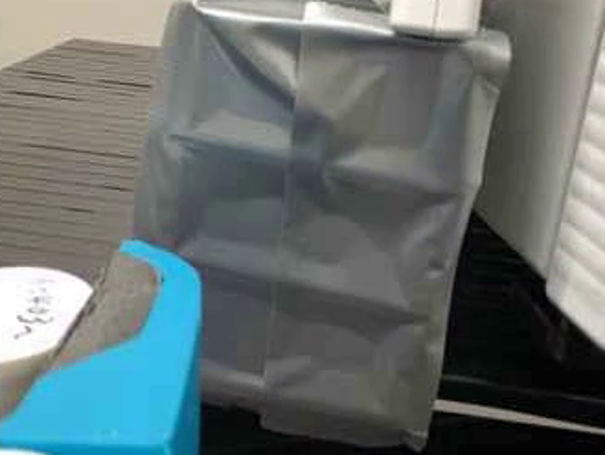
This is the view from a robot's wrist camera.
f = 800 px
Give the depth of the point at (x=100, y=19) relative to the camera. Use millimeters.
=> About 859 millimeters from the camera.
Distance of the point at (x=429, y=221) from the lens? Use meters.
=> Looks like 0.210 meters.
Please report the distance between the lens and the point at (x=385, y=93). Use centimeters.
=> Somewhere near 19.7 centimeters.
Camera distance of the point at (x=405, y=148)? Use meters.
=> The point at (x=405, y=148) sits about 0.202 meters away.
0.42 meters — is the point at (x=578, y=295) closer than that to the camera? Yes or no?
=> yes
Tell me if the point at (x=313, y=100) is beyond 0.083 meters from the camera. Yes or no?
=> yes
